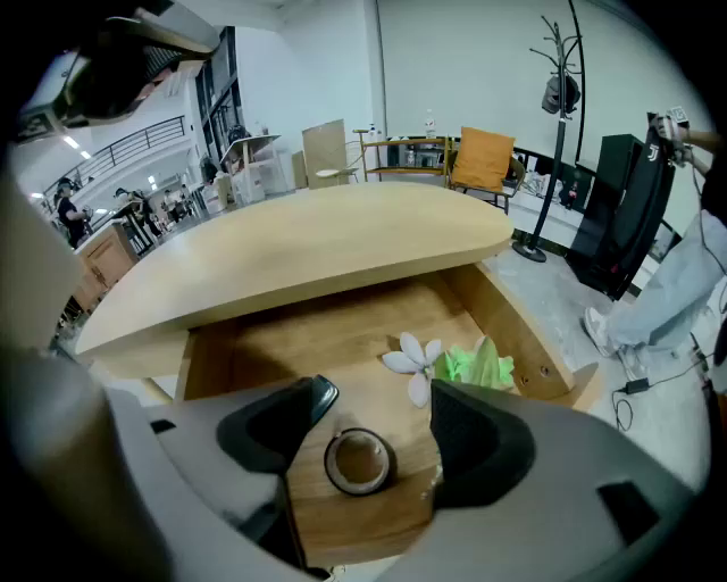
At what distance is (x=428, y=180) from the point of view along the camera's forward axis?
131.0 cm

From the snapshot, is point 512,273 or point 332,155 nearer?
point 512,273

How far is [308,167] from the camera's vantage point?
173.7cm

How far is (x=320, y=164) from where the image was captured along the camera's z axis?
1.639 m

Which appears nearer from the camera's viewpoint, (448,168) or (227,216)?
(227,216)

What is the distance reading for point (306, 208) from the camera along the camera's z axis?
0.277 m

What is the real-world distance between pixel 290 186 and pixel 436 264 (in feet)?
8.444

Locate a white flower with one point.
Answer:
(411, 360)

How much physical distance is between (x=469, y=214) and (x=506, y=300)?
13.6 cm

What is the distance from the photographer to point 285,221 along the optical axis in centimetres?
23.3

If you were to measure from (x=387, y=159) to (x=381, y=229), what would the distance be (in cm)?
190.7

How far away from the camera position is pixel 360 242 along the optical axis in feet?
0.499

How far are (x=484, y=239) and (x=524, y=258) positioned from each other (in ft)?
4.207

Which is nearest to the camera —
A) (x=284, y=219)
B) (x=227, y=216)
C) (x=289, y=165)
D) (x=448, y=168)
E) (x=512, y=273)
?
(x=284, y=219)

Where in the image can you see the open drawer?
[517,331]

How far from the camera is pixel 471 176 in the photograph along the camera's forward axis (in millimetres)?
906

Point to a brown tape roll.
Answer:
(358, 463)

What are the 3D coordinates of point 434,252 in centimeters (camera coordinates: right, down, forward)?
(5.3, -3.4, 13.1)

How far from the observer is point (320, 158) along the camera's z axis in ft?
5.232

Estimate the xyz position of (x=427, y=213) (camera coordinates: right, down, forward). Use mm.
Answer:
(80, -110, 211)
